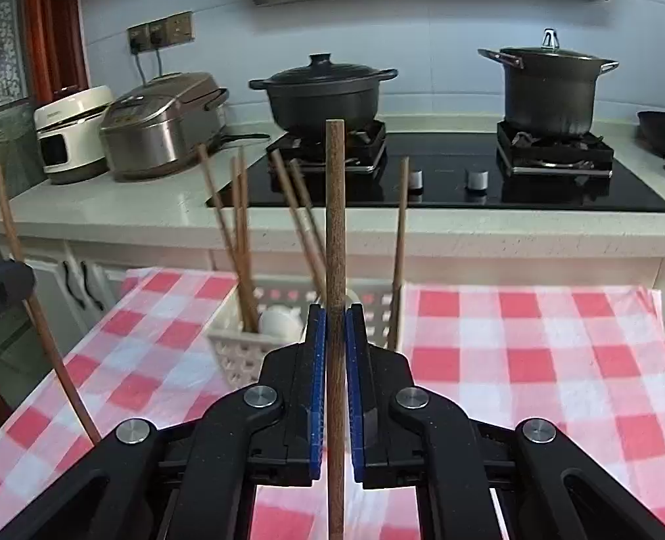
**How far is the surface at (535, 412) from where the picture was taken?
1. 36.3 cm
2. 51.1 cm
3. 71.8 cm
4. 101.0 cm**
1. 36.3 cm

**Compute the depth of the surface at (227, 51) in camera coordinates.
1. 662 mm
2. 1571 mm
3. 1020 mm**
3. 1020 mm

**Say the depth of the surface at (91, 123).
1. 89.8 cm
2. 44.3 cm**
1. 89.8 cm

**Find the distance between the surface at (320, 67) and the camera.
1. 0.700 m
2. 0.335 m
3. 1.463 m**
1. 0.700 m

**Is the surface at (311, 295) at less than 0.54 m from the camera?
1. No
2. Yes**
2. Yes

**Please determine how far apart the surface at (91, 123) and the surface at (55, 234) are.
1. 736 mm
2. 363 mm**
2. 363 mm

